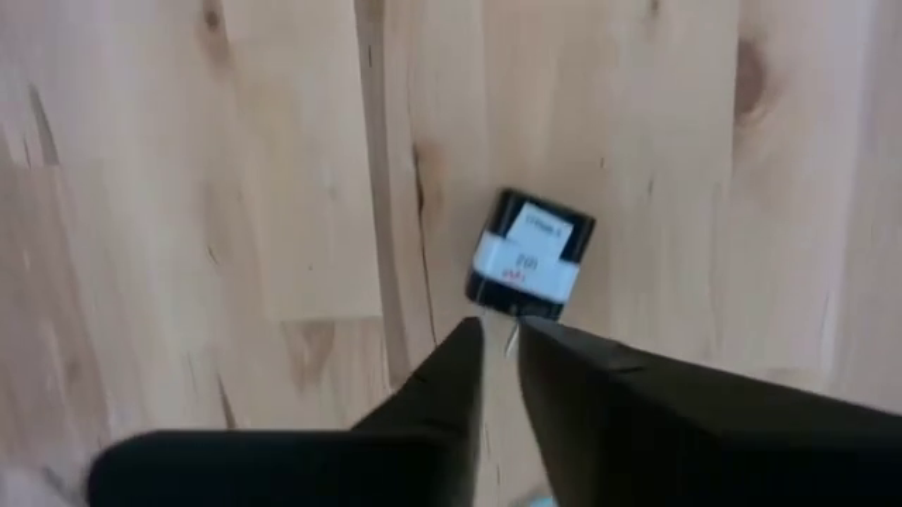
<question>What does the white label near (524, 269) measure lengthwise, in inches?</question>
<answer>Around 1.3 in, longest side.</answer>
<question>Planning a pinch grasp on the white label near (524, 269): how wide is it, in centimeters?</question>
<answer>It measures about 1.3 cm.</answer>
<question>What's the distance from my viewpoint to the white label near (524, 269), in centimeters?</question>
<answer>14.8 cm.</answer>
